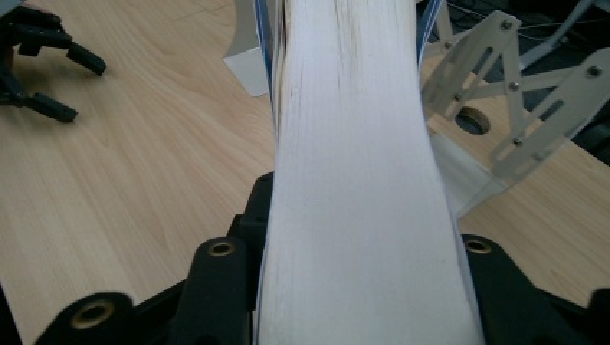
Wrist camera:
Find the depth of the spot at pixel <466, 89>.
34.0 centimeters.
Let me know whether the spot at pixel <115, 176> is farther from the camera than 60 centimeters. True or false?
False.
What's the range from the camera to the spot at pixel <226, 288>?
6.1 centimeters.
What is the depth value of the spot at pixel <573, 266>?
31.9 centimeters.
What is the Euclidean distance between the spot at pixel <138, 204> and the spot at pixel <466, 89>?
36.6 centimeters.
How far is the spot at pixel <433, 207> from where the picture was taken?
7.1 centimeters.
